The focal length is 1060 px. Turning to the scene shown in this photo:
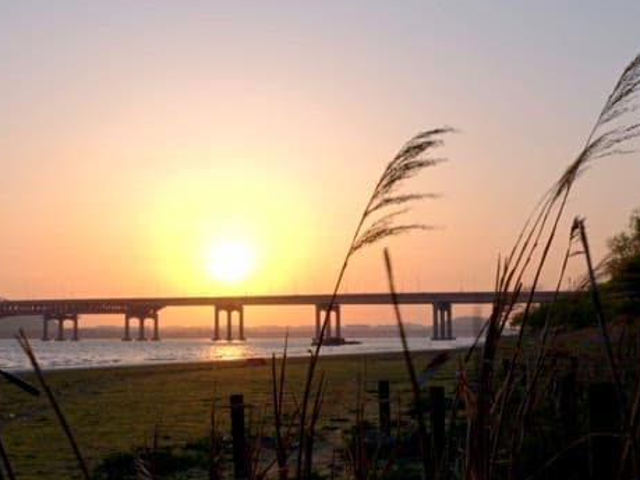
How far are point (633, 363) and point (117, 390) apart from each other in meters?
20.6

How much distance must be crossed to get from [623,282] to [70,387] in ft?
85.2

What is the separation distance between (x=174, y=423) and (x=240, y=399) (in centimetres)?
873

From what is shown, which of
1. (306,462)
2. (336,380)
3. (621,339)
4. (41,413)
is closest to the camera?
(306,462)

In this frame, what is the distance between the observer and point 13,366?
167 feet

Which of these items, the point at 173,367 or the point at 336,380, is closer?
the point at 336,380

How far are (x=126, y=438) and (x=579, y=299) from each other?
10.1 meters

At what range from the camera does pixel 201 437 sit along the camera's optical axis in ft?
39.8

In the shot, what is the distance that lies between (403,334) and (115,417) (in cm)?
1506

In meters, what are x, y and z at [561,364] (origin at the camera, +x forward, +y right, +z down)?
(6.19, 1.39, 0.72)

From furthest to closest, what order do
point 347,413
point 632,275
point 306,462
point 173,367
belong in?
1. point 173,367
2. point 347,413
3. point 632,275
4. point 306,462

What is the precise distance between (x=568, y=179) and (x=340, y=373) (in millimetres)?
29912

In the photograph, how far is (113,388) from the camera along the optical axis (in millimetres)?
25783

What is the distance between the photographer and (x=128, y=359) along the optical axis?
59.3 metres

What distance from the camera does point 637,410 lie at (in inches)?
67.7

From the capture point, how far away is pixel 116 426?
14444mm

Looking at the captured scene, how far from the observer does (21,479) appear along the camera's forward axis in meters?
9.02

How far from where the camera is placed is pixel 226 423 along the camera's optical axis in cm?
1309

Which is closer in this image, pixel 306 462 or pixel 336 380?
pixel 306 462

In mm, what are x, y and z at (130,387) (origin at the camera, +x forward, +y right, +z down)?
(26281, -4711, 3656)

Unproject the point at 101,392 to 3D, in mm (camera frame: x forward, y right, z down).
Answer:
(24143, -5001, 3490)

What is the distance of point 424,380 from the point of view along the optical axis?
160 centimetres

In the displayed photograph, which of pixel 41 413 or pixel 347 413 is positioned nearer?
pixel 347 413
